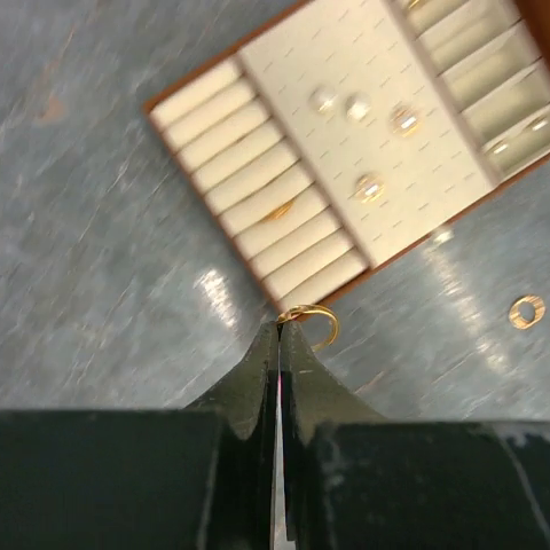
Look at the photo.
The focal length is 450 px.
So how far away from us is the jewelry at pixel <519, 321> in this picture in cm?
Answer:
30.5 cm
To pick up the jewelry at pixel <519, 321>, how wide is it across in cm?
Answer:
2.6 cm
